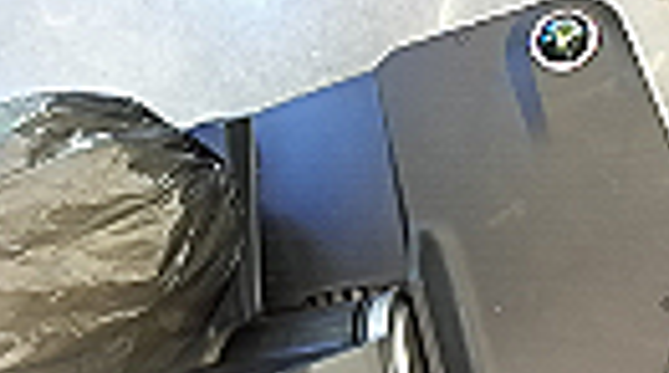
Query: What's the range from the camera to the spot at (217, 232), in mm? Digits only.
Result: 371
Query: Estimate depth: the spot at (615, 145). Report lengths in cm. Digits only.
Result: 37.5
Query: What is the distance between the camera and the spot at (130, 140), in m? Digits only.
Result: 0.359
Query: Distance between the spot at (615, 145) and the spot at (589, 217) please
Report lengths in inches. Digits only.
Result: 2.5
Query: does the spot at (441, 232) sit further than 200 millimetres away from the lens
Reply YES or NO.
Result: YES
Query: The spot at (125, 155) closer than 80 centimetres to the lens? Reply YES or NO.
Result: YES
